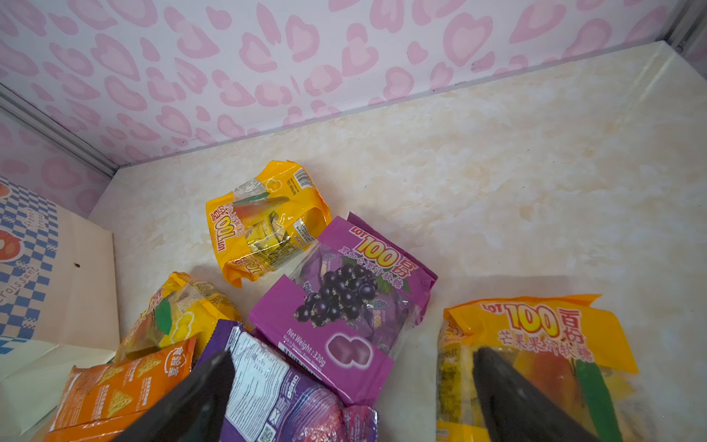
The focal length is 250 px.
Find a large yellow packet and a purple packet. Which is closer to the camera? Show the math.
Large yellow packet: at (266, 221), depth ≈ 32.3 cm
Purple packet: at (337, 314), depth ≈ 22.6 cm
Comparison: 22.6 < 32.3
Closer to the camera: purple packet
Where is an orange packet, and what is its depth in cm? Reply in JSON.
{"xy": [111, 392], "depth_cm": 23.1}
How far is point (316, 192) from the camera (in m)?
0.33
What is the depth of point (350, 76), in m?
0.46
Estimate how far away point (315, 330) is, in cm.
21.9
